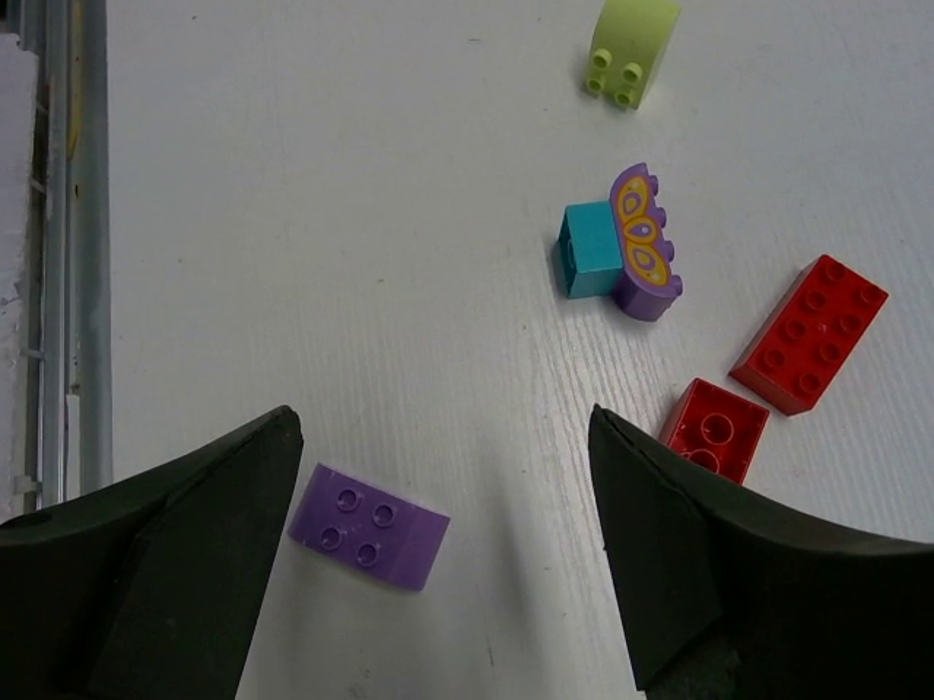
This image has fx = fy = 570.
[request] If the image were rotated by two quarter turns, would the long red brick at [810, 333] sit on the right or left?
[reply] left
[request] With x growing to the right, is centre_x minus the long red brick at [810, 333]'s x greater than zero?
[reply] no
[request] A pointer held at the purple brick at [368, 525] should indicate the small red brick at [715, 430]. Which way in the image does it aim horizontally, left or right?
[reply] right
[request] The arm nudges the pale lime brick at [632, 41] directly toward the purple brick at [368, 525]. In which image direction does the pale lime brick at [632, 41] move, right or left?
[reply] left
